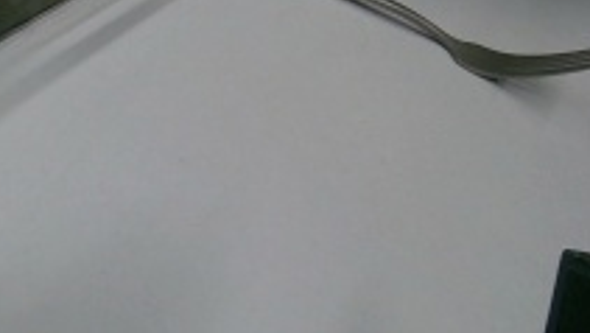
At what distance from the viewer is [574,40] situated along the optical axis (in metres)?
0.318

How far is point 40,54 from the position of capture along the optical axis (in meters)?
0.220

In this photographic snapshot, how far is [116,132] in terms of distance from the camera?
0.199 metres

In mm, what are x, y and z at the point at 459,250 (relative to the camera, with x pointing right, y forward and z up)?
(50, 198, -27)

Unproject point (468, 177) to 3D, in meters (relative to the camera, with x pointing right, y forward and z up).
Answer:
(0.059, 0.225, -0.005)

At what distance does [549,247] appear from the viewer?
0.208 m

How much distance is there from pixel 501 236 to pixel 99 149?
13.2cm

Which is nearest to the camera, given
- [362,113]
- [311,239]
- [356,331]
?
[356,331]

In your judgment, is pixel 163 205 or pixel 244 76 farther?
pixel 244 76

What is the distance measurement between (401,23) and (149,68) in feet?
0.410

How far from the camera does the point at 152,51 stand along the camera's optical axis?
0.237 metres

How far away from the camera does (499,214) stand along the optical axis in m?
0.215

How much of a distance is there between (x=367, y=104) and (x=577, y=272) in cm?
16.5

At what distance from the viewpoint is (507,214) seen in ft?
0.707

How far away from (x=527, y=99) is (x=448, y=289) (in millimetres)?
117

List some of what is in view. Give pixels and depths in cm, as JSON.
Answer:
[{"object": "fork", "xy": [440, 26], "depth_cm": 30.1}]

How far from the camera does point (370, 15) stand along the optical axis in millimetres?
296
